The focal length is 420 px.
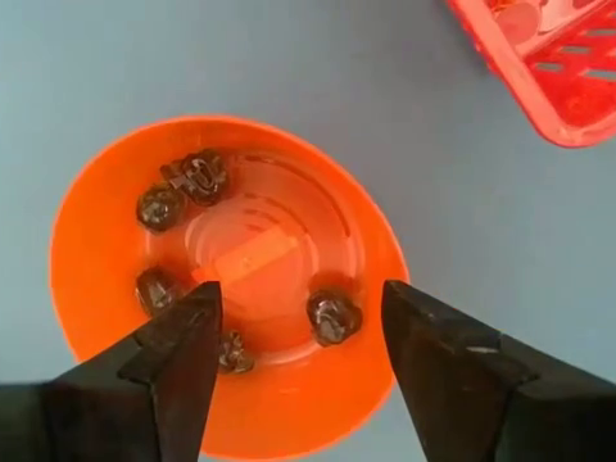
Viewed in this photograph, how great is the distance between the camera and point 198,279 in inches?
6.72

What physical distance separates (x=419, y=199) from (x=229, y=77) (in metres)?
0.08

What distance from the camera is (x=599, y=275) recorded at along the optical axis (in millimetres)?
153

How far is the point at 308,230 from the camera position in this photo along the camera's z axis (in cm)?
15.8

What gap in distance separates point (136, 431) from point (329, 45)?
13.0 cm

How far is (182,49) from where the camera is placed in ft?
0.48

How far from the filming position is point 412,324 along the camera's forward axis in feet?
0.31

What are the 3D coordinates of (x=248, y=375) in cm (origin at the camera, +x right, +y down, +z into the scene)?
(-2.5, 5.9, 17.0)

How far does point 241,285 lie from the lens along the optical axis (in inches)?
6.64

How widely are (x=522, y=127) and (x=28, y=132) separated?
18.8 cm

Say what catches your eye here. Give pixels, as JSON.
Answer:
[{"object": "orange bowl", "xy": [230, 289]}]

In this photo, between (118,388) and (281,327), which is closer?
(118,388)

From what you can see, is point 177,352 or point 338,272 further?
point 338,272

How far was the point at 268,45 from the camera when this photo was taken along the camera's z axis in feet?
0.47

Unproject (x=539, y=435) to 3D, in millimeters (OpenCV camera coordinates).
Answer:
(31, 27, 59)

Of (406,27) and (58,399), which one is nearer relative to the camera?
(58,399)

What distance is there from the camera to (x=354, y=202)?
0.434 ft

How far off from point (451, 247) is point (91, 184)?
0.12 m
